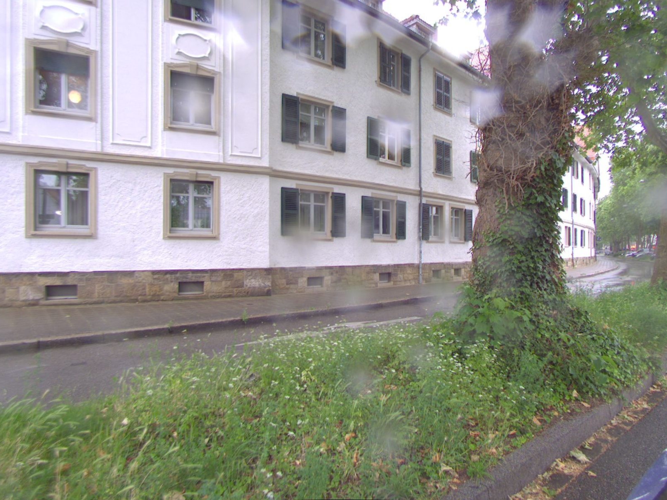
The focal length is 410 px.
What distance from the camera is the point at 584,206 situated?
38222mm

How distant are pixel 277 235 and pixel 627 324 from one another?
9.60 meters

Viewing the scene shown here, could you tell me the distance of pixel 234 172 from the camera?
41.1 feet

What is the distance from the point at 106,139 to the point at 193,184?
7.92 feet

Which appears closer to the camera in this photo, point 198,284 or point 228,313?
point 228,313

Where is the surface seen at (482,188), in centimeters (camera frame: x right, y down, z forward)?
(184, -73, 505)

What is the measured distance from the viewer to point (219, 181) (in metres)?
12.3

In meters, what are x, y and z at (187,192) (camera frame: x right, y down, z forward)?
(-4.26, -1.61, 12.20)

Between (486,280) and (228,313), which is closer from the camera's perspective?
(486,280)

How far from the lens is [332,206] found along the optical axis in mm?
14515

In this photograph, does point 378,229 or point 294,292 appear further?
point 378,229

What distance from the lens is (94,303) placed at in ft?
36.3

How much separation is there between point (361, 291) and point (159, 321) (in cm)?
688

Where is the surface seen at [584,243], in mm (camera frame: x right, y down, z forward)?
(23488, -553, 38057)

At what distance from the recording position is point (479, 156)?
16.7ft

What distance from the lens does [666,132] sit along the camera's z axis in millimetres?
11187

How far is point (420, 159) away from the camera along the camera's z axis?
17.6 meters

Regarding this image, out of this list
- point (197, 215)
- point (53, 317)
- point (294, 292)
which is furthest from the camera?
point (294, 292)

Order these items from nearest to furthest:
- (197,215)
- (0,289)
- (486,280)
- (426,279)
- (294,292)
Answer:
(486,280), (0,289), (197,215), (294,292), (426,279)

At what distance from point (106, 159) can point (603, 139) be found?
1717cm

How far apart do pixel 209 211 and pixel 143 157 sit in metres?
2.31

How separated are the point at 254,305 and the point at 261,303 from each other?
1.51 ft

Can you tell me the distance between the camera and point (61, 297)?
10.9 meters
